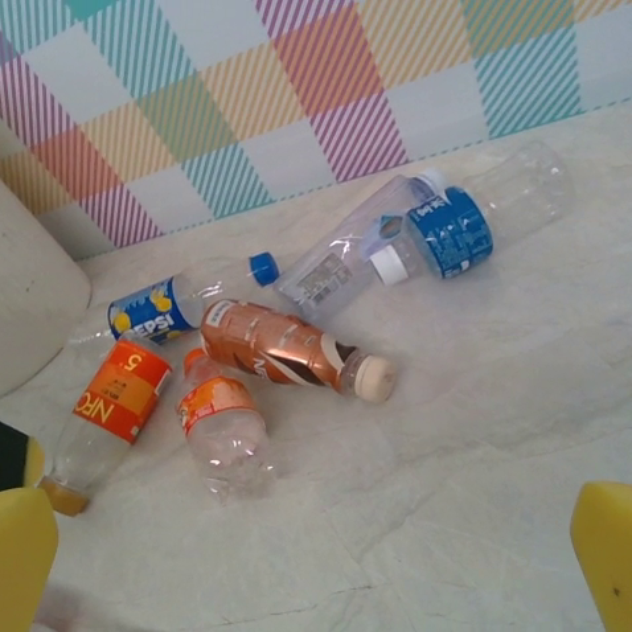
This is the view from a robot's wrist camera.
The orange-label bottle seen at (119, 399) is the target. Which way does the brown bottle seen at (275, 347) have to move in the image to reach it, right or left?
left

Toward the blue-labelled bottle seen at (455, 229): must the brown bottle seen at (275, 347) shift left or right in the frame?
right

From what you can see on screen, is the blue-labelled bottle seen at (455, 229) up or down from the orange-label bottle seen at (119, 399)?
up

